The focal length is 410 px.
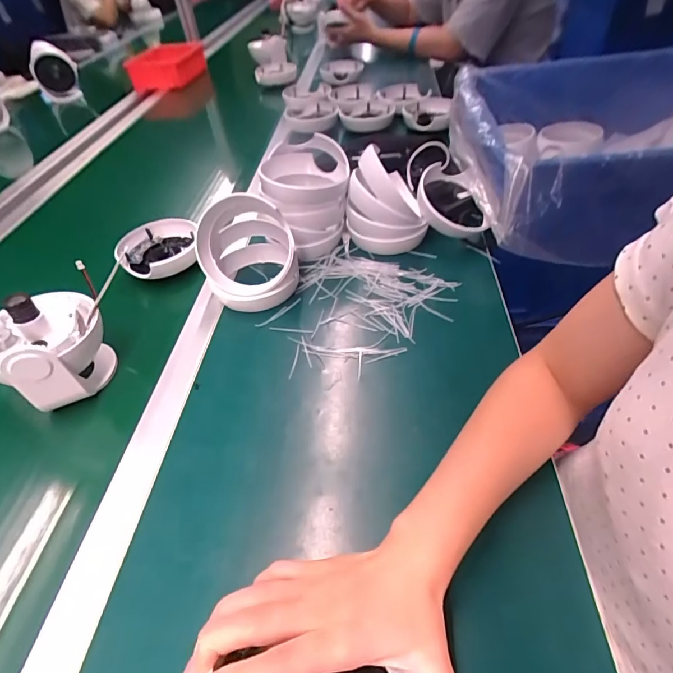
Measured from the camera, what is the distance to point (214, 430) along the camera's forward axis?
0.401m

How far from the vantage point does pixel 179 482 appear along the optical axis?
0.362 m

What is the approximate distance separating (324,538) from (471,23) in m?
1.394

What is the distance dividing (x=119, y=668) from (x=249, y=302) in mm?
352

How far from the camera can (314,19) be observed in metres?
1.827

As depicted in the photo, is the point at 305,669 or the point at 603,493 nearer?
the point at 305,669

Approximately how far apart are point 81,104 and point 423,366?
4.923 feet

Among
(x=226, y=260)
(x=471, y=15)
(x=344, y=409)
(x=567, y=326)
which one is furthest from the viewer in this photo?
(x=471, y=15)

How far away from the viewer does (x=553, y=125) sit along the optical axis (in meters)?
0.788

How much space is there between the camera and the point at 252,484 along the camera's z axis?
0.359 meters

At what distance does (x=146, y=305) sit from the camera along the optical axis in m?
0.590

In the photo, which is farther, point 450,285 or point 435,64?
point 435,64

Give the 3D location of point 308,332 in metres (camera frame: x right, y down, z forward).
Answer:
(-0.033, -0.005, 0.489)

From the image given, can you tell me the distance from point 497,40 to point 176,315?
1284 mm

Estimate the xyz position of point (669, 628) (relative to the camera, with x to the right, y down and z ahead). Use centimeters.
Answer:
(16.8, 14.8, 21.0)

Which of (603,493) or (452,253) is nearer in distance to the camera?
(603,493)

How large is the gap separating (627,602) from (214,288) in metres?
0.470

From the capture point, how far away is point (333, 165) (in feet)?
1.942

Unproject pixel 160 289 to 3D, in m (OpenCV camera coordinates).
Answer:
(-0.249, -0.067, 0.587)

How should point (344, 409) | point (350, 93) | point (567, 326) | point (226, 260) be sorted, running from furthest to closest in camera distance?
point (350, 93)
point (226, 260)
point (344, 409)
point (567, 326)

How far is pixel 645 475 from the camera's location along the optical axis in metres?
0.219

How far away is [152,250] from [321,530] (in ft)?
1.571

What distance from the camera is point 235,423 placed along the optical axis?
40.5 centimetres
